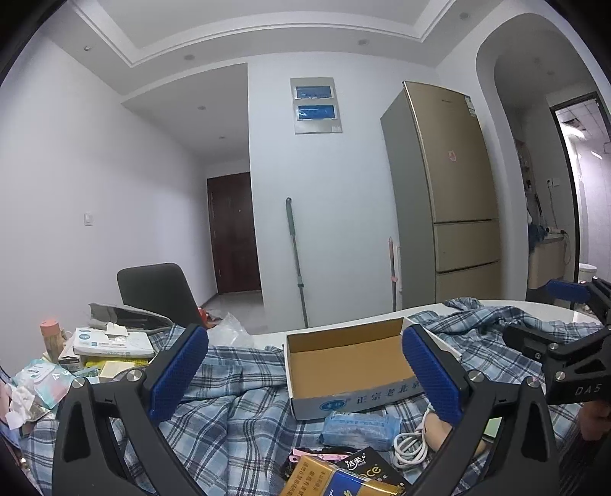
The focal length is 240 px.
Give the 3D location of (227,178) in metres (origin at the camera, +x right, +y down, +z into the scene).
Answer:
(-1.439, -1.466, 4.007)

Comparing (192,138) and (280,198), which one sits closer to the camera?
(280,198)

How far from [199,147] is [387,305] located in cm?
346.7

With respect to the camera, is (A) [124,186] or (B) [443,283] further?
(A) [124,186]

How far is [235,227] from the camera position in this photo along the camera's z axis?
408.1cm

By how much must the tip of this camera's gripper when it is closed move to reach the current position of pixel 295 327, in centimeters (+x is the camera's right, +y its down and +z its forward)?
(-6.4, 43.5, 140.6)

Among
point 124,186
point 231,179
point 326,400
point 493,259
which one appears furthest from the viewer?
point 231,179

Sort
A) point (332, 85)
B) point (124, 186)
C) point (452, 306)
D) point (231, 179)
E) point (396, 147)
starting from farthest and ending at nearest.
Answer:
point (231, 179) → point (124, 186) → point (332, 85) → point (396, 147) → point (452, 306)

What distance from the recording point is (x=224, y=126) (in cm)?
259.5

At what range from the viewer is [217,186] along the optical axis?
4.01m

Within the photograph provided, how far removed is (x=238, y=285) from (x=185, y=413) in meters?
4.10

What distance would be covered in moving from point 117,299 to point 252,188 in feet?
4.81

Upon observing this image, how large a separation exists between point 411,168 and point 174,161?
2.97 metres

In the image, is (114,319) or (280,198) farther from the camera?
(280,198)

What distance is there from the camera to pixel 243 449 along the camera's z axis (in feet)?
0.62

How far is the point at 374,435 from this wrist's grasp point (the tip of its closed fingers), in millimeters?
165

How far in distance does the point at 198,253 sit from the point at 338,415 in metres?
3.69

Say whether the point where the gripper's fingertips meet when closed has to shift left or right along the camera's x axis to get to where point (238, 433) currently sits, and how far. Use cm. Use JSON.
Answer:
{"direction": "left", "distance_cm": 7.7}

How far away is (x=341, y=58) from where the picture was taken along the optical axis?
1.40 metres

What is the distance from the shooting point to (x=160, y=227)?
92.84 inches

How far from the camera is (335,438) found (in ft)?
0.62

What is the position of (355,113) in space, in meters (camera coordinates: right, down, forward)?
(0.364, -1.049, 1.450)

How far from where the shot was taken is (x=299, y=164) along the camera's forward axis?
1.47m

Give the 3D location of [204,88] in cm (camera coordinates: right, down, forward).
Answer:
(-94.6, -158.5, 162.2)

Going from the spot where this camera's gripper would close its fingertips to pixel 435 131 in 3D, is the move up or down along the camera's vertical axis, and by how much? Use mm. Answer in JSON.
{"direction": "up", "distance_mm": 716}

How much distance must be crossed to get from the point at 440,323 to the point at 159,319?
2.080 ft

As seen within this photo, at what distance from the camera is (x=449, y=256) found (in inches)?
41.41
